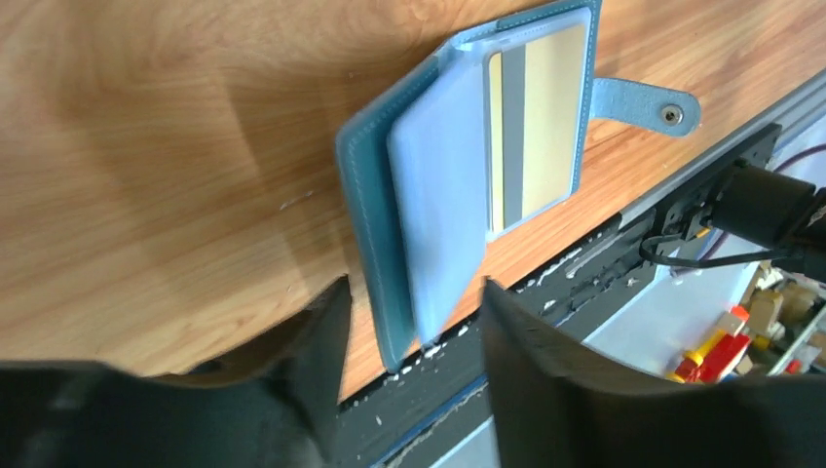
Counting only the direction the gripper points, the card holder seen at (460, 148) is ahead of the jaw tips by 34 mm.
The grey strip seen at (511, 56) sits 95 mm from the gripper's fingertips.
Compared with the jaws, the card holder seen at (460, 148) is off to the right.
